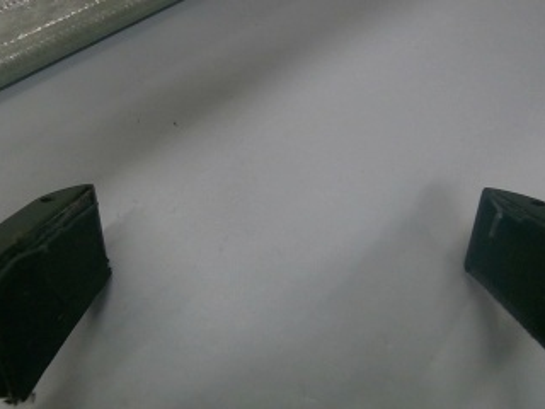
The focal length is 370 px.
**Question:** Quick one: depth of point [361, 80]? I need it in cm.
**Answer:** 12.4 cm.

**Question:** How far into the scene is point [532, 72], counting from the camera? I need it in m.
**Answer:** The camera is 0.132 m from point [532, 72].

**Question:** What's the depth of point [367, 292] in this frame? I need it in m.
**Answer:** I'd estimate 0.097 m.

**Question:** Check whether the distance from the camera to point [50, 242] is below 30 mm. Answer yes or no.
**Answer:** No.

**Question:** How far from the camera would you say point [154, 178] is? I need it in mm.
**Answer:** Around 105 mm.

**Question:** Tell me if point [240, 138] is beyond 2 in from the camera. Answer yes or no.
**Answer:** Yes.

